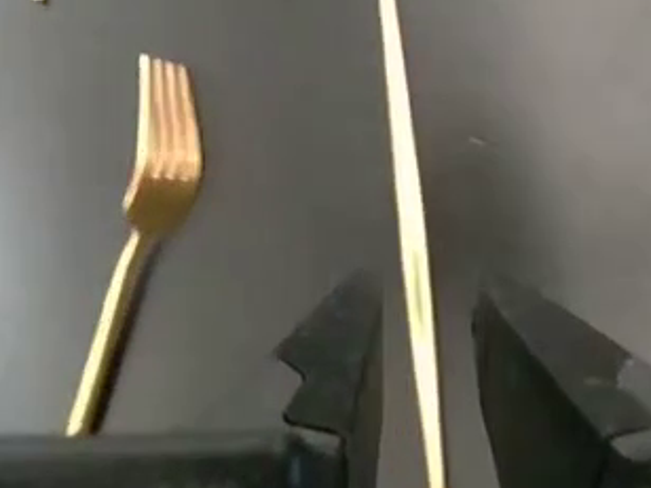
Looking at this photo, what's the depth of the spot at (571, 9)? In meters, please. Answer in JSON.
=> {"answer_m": 0.186}
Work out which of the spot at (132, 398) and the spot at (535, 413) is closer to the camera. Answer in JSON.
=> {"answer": "spot at (535, 413)"}
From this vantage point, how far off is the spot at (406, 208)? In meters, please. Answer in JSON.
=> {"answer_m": 0.202}
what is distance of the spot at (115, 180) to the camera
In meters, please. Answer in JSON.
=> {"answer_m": 0.222}
